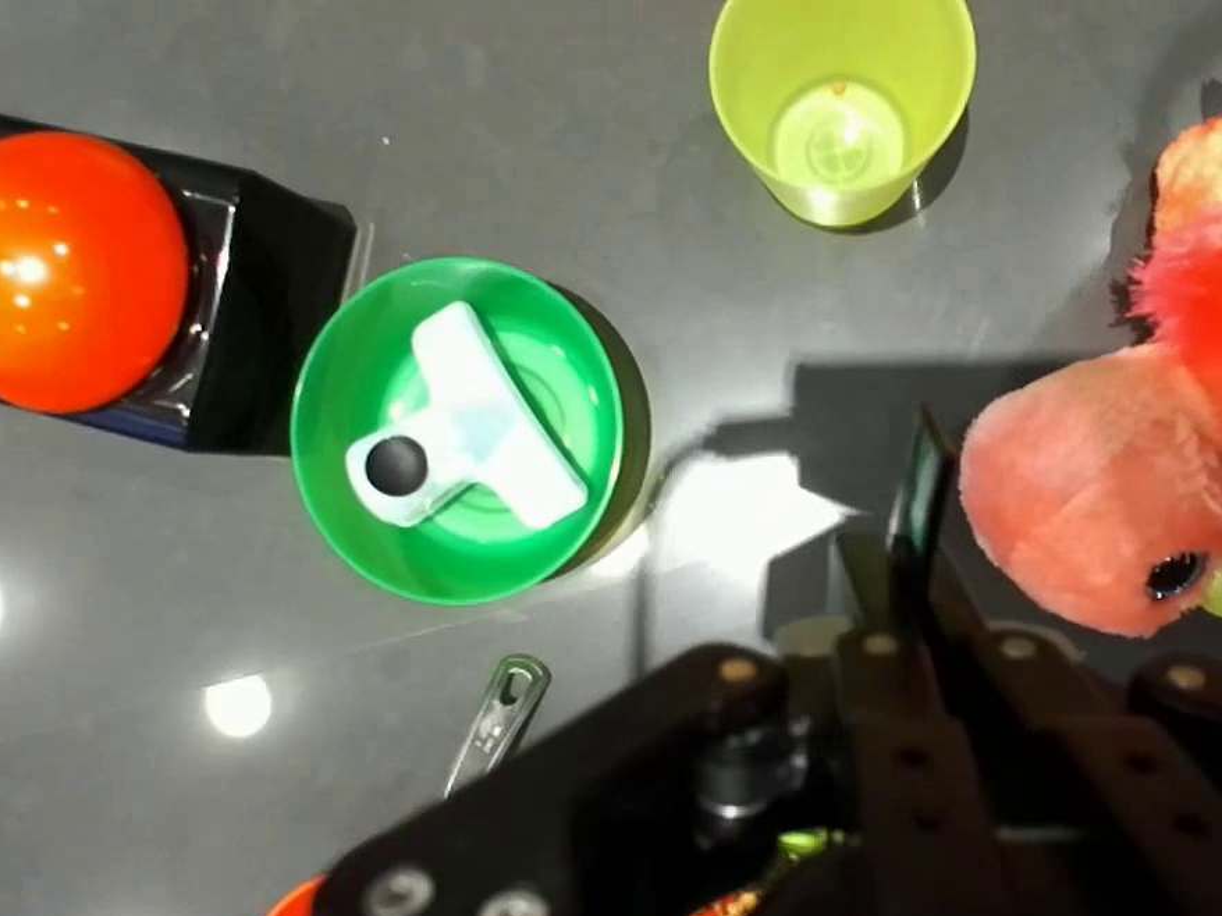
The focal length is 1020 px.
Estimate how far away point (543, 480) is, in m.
0.377
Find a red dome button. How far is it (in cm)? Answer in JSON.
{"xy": [46, 273], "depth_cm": 30.1}
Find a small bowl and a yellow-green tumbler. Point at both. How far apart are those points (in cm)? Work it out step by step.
Small bowl: pixel (447, 567), depth: about 38.7 cm
Yellow-green tumbler: pixel (842, 82), depth: about 37.7 cm
Difference across the image: about 23.3 cm
Depth difference = 38.7 - 37.7 = 1.0 cm
Distance = sqrt(difference across the image^2 + depth difference^2) = sqrt(23.3^2 + 1.0^2) = 23.3 cm
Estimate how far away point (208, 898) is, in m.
0.425
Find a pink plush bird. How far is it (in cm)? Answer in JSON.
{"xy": [1096, 486], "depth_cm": 30.3}
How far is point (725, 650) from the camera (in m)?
0.122
